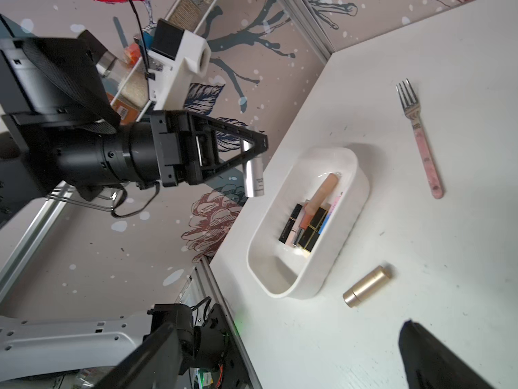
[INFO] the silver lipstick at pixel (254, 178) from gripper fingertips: 207 millimetres
